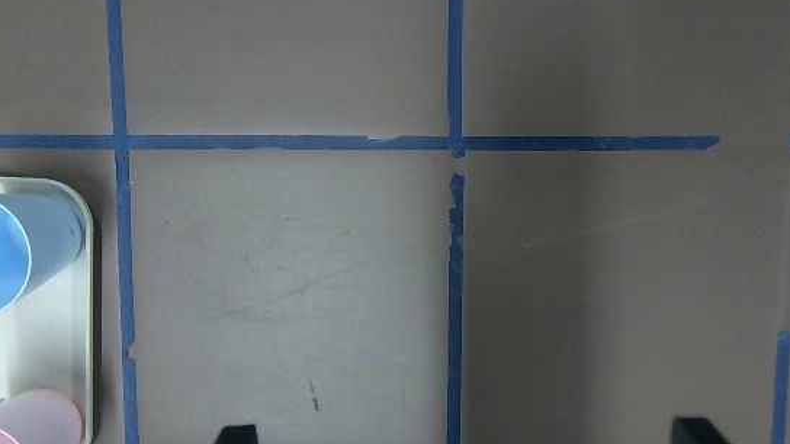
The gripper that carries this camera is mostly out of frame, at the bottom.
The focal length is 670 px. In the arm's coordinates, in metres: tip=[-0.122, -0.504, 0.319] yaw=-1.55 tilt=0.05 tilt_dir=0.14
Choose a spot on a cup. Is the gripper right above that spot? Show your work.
Cup: pixel (6, 243)
Where the gripper would land: (433, 244)
Error right in the image: about -0.294 m
Error up in the image: about 0.010 m
Image right, in the arm's axes = (cos(yaw), sin(yaw)) = (cos(-1.55), sin(-1.55)) = (0.021, -1.000)
Image up, in the arm's axes = (-sin(yaw), cos(yaw)) = (1.000, 0.021)
Move = error right * image right + error up * image up = -0.294 * (0.021, -1.000) + 0.010 * (1.000, 0.021) = (0.004, 0.294) m
Goal = tip + move = (-0.122, -0.504) + (0.004, 0.294) = (-0.118, -0.210) m
Distance to move = sqrt(0.004^2 + 0.294^2) = 0.294 m
Lined up (within 0.02 m)? 0.294 >= 0.02, so no
